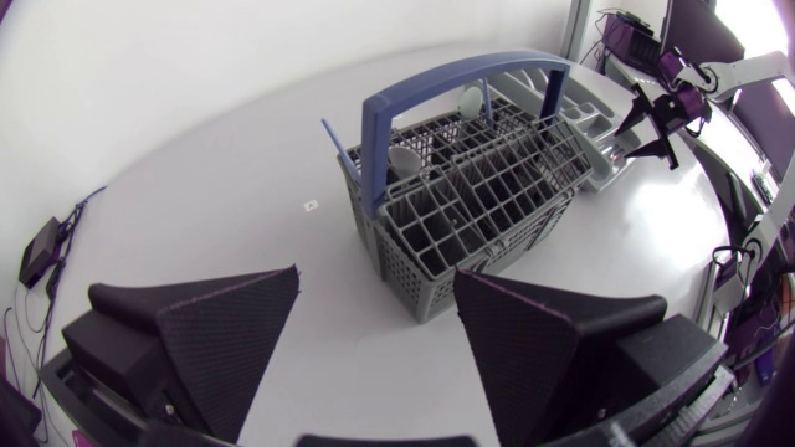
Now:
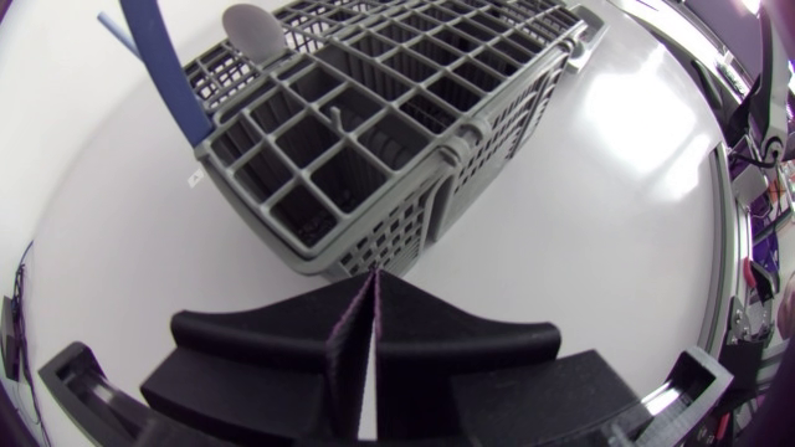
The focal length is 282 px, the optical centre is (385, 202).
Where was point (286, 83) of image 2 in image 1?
[425, 193]
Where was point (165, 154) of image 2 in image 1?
[283, 177]
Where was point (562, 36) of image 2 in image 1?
[570, 186]
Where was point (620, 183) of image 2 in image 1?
[606, 280]
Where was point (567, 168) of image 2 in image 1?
[567, 263]
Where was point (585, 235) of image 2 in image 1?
hidden
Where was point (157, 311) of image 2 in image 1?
hidden
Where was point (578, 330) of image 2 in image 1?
hidden
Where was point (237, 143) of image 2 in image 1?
[397, 215]
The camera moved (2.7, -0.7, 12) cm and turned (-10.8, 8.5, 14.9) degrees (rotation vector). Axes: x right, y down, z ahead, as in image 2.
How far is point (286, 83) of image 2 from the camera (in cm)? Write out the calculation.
In image 1: (425, 193)
Lens distortion: too large to triangulate
Depth by eye ≈ 9.2 cm
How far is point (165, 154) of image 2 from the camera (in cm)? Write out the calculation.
In image 1: (283, 177)
Lens distortion: too large to triangulate
Depth by eye ≈ 25.1 cm
